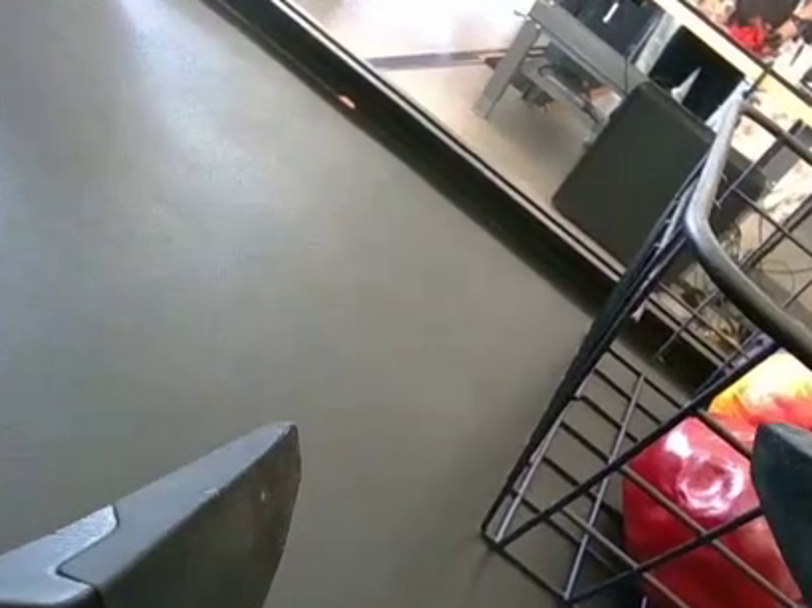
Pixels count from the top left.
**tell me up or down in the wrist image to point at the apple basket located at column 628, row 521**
Down.

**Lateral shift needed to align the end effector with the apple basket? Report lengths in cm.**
Right: 4.0 centimeters.

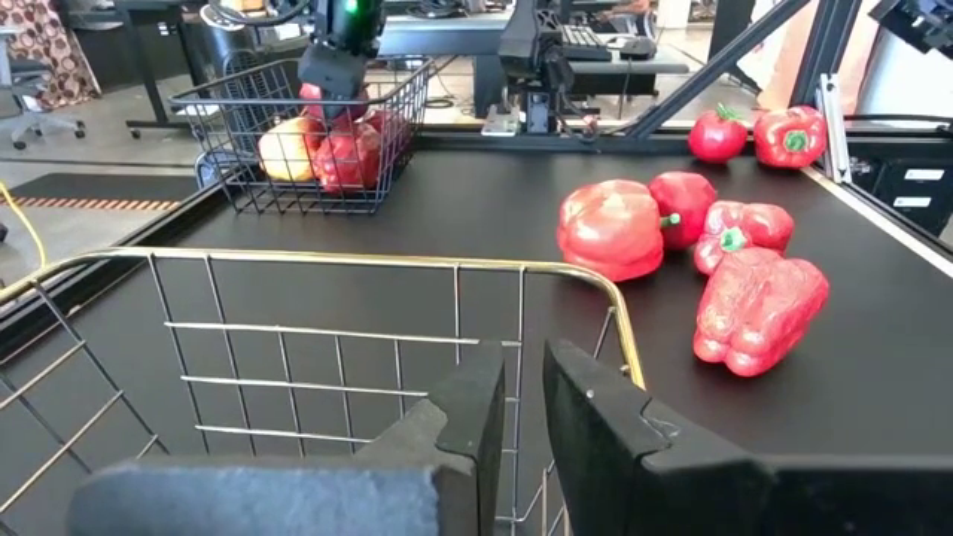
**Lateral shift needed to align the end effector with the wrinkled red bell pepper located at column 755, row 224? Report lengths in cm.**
Right: 19.7 centimeters.

